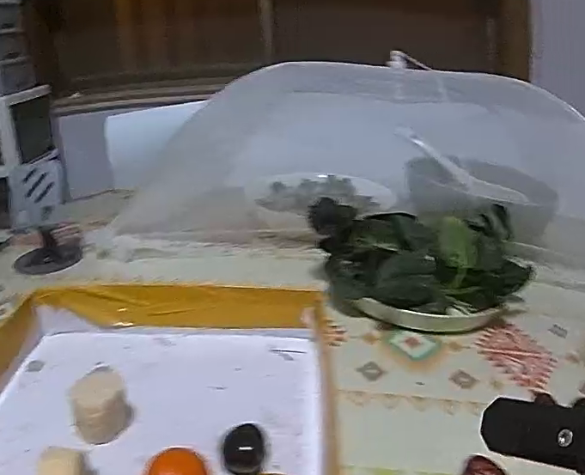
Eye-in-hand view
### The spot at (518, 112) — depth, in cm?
60.6 centimetres

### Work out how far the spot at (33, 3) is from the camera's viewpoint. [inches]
57.9 inches

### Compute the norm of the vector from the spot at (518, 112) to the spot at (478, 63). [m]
1.073 metres

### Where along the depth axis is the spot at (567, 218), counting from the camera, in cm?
54.8 centimetres

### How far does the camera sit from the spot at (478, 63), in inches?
60.9 inches

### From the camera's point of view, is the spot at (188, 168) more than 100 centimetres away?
no

